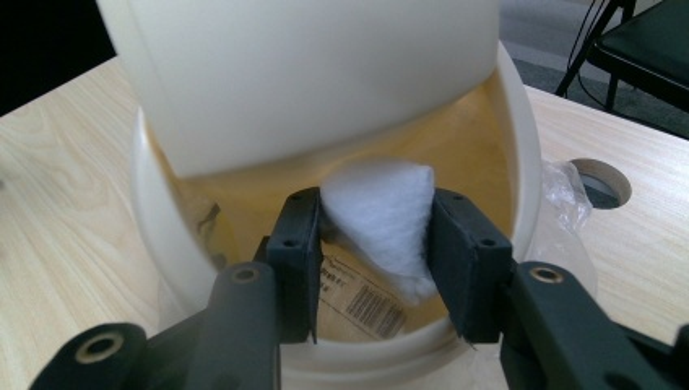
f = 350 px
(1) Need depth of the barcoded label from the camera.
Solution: 22.7 cm.
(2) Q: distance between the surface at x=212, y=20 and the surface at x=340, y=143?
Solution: 3.8 cm.
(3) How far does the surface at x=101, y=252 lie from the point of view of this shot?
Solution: 28.3 cm.
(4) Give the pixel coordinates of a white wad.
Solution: x=389, y=220
